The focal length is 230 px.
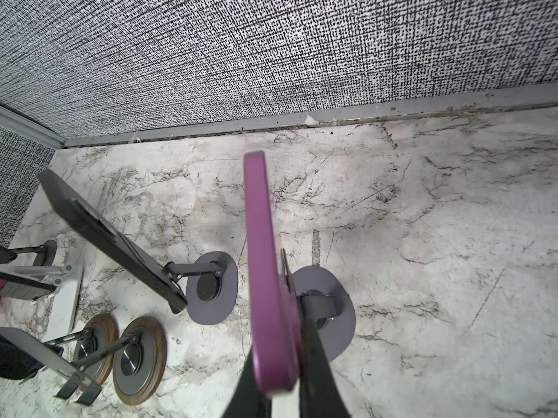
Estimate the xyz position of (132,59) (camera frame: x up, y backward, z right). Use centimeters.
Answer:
(21.1, -34.8, -22.1)

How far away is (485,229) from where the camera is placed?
196mm

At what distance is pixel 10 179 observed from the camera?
65.7 centimetres

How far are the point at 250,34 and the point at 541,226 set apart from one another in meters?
0.323

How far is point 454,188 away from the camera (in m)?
0.214

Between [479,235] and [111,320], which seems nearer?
[479,235]

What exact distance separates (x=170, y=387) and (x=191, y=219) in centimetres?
19.6

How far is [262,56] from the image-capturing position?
285mm

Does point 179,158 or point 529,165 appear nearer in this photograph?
point 529,165

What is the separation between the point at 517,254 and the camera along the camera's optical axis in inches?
7.20

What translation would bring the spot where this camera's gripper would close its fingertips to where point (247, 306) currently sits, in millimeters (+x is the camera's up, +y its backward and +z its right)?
(-57, -178, -37)

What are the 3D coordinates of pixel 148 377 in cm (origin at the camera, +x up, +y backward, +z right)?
(-19.0, -29.3, -15.8)

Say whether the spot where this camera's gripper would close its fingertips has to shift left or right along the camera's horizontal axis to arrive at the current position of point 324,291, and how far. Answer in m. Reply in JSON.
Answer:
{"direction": "right", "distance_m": 0.046}

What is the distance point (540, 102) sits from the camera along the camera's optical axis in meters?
0.213

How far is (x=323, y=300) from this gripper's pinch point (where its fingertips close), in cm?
12.4

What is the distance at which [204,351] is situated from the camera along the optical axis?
0.922ft

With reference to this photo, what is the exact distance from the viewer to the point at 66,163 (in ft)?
2.016

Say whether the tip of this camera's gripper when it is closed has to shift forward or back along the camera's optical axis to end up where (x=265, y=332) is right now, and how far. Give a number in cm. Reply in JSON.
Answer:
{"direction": "back", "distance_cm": 4.3}

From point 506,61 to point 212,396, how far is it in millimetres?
434

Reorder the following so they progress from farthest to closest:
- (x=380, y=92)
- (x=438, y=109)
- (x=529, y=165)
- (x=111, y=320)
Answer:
1. (x=111, y=320)
2. (x=380, y=92)
3. (x=438, y=109)
4. (x=529, y=165)

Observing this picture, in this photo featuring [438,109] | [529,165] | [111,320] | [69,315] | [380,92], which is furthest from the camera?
[69,315]

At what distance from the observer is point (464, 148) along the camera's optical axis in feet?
0.720

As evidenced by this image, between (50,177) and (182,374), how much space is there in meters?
0.243

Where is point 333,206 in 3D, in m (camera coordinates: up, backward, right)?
(0.003, -0.262, 0.061)

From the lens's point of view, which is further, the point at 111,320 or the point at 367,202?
the point at 111,320

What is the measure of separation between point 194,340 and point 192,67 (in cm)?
34.3

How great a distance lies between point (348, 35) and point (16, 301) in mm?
771
